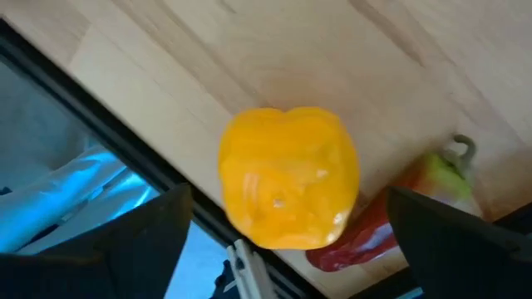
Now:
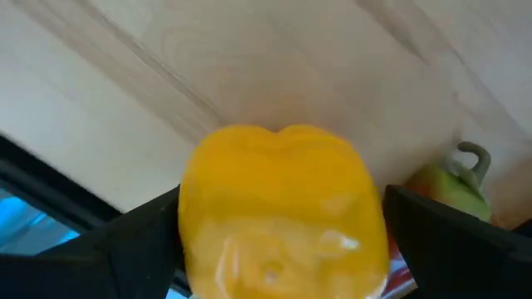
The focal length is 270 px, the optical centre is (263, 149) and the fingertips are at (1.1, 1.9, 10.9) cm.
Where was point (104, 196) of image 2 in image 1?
[176, 163]
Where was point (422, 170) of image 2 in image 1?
[421, 158]
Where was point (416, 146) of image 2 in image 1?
[416, 136]
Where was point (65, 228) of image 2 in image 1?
[150, 188]
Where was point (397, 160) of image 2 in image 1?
[400, 147]
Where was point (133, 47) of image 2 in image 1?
[205, 50]
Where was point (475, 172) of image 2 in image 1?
[463, 158]
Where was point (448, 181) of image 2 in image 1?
[438, 163]
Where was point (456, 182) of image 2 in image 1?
[445, 164]
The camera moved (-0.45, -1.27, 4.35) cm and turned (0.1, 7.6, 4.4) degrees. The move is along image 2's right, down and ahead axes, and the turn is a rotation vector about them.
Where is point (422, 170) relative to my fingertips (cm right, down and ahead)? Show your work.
Same point in image 1: (421, 158)
Lens distortion: small
Corrected for the turn = (421, 158) rotated by (-0.1, -7.6, -4.4) degrees = (376, 148)
Shift in x = 376 - 422 = -46 px
Pixels from centre = 376 - 263 = 113 px
Depth = (focal length * move right - pixels from centre * move ahead) / shift = (270 * (-0.45) - 113 * 4.35) / (-46) = (-121.5 - 491.55) / (-46) = -613.05 / (-46) = 13.3 cm
Right of the camera = (x - centre x) * depth / focal length = (422 - 263) * 13.3 / 270 = 7.8 cm
Down from the camera = (y - centre y) * depth / focal length = (170 - 149) * 13.3 / 270 = 1.0 cm
Offset = (right, down, depth) - fingertips = (7.8, 1.0, 13.3) - (1.1, 1.9, 10.9) = (6.7, -0.9, 2.4) cm
Between the fingers? no
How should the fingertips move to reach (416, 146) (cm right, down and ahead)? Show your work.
Same point in image 1: (416, 136)
Lens distortion: small
Corrected for the turn = (416, 136) rotated by (-0.1, -7.6, -4.4) degrees = (370, 128)
Shift in x = 370 - 416 = -46 px
Pixels from centre = 370 - 263 = 107 px
Depth = (focal length * move right - pixels from centre * move ahead) / shift = (270 * (-0.45) - 107 * 4.35) / (-46) = (-121.5 - 465.45) / (-46) = -586.95 / (-46) = 12.8 cm
Right of the camera = (x - centre x) * depth / focal length = (416 - 263) * 12.8 / 270 = 7.3 cm
Down from the camera = (y - centre y) * depth / focal length = (146 - 149) * 12.8 / 270 = -0.1 cm
Offset = (right, down, depth) - fingertips = (7.3, -0.1, 12.8) - (1.1, 1.9, 10.9) = (6.2, -2.0, 1.9) cm
Between the fingers? no
